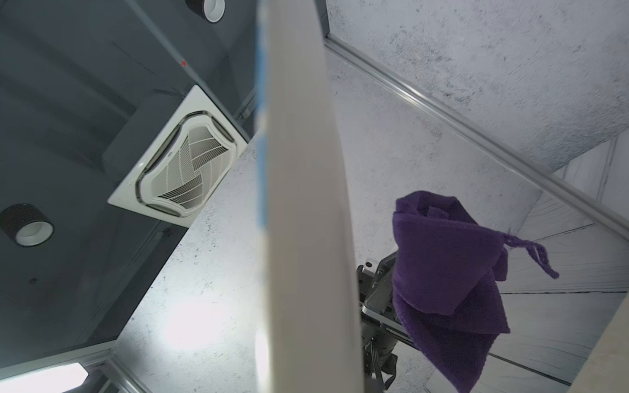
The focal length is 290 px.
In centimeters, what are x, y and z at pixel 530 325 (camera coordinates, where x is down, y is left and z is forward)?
(27.8, -49.9, 61.4)

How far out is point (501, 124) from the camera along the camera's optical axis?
64.1 cm

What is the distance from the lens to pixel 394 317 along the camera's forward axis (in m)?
0.292

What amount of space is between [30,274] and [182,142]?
4.722 feet

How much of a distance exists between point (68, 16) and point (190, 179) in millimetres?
960

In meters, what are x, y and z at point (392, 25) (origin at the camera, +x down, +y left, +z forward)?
(-0.336, -0.168, 0.638)

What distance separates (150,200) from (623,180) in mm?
2136

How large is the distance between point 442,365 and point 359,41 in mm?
713

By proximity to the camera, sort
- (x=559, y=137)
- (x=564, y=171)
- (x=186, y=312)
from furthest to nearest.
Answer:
(x=186, y=312)
(x=564, y=171)
(x=559, y=137)

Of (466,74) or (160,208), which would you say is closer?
(466,74)

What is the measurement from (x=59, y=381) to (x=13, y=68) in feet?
5.602

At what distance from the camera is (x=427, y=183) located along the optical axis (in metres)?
0.708

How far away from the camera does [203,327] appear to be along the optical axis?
715 millimetres

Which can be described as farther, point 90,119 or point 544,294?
point 90,119

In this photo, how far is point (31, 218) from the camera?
1358 mm

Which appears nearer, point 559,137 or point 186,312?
point 559,137

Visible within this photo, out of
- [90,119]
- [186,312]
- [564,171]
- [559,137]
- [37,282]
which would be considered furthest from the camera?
[37,282]

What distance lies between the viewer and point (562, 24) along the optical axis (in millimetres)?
422

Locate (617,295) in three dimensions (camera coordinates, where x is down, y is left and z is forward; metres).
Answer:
(0.209, -0.695, 0.599)

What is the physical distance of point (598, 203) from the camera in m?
0.609

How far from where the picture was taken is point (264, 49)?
0.066 meters

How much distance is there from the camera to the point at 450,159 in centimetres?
71.2

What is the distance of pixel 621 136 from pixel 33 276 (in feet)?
10.064
